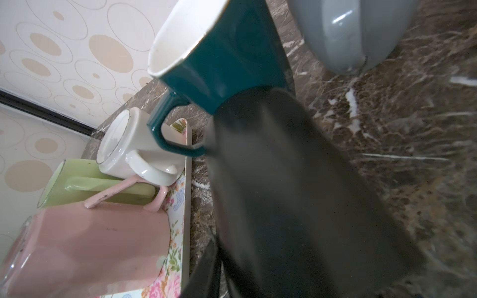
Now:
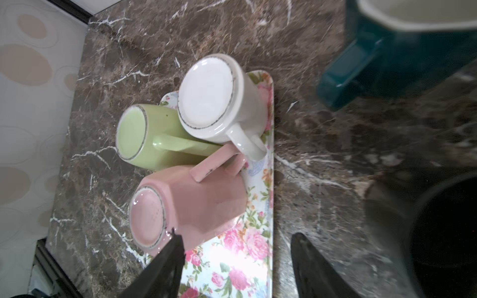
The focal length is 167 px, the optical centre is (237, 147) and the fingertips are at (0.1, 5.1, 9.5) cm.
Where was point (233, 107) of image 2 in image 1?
[128, 136]
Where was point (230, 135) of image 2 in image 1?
[129, 163]
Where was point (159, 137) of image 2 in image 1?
[71, 179]
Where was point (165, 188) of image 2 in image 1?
[41, 213]
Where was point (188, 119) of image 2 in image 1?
[99, 159]
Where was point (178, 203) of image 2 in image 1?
[45, 225]
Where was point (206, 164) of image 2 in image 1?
[103, 192]
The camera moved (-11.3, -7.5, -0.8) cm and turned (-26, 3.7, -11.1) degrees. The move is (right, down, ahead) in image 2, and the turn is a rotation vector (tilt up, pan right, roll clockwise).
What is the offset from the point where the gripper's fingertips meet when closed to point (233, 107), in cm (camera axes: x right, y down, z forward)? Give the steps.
Match in image 1: (128, 136)
Lens distortion: small
Corrected for the turn = (128, 136) rotated by (26, -3.7, 11.1) degrees = (102, 19)
Disparity in x = 102 - 233 = -131 px
Pixels from centre = 102 - 237 = -135 px
Depth = (focal length * move right - pixels from centre * move ahead) / disparity = (167 * (-11.3) - (-135) * (-0.8)) / (-131) = (-1887.1 - 108) / (-131) = -1995.1 / (-131) = 15.2 cm
Right of the camera ≈ -0.3 cm
Down from the camera ≈ -3.4 cm
From the fingertips = (right, down, depth) - fingertips = (-0.3, -3.4, 15.2) - (0.1, 5.1, 9.5) = (-0.4, -8.5, 5.7) cm
Between the fingers? no
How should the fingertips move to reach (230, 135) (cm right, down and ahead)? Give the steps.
Match in image 1: (129, 163)
Lens distortion: small
Corrected for the turn = (129, 163) rotated by (26, -3.7, 11.1) degrees = (108, 57)
Disparity in x = 108 - 230 = -122 px
Pixels from centre = 108 - 237 = -129 px
Depth = (focal length * move right - pixels from centre * move ahead) / disparity = (167 * (-11.3) - (-129) * (-0.8)) / (-122) = (-1887.1 - 103.2) / (-122) = -1990.3 / (-122) = 16.3 cm
Right of the camera = (x - centre x) * depth / focal length = (230 - 237) * 16.3 / 167 = -0.7 cm
Down from the camera = (y - centre y) * depth / focal length = (135 - 147) * 16.3 / 167 = -1.2 cm
From the fingertips = (right, down, depth) - fingertips = (-0.7, -1.2, 16.3) - (0.1, 5.1, 9.5) = (-0.8, -6.3, 6.8) cm
Between the fingers? no
